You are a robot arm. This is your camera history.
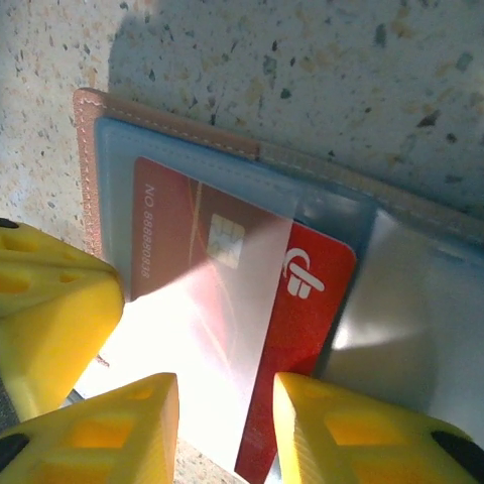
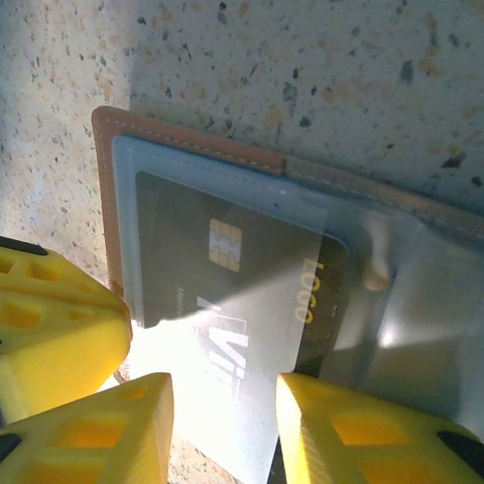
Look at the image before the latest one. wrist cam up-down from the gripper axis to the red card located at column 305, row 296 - Up by 1.1 in.
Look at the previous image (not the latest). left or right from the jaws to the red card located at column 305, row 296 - Right.
